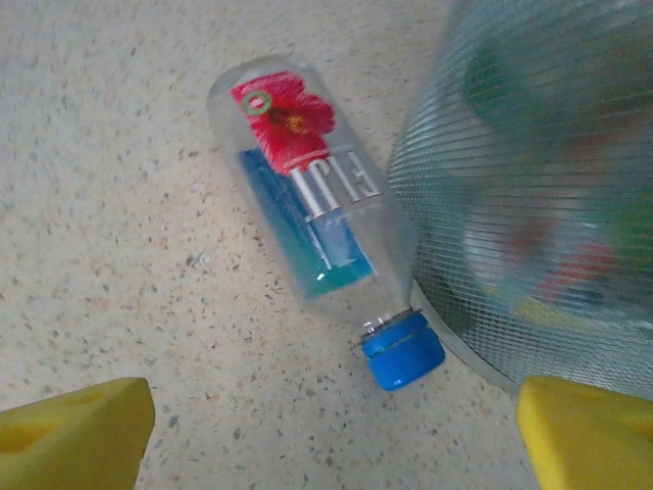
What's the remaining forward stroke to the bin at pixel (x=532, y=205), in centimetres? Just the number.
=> 4.5
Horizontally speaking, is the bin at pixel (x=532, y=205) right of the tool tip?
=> Yes
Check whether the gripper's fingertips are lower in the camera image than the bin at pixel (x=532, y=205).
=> Yes
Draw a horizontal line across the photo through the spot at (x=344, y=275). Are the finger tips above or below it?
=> Below
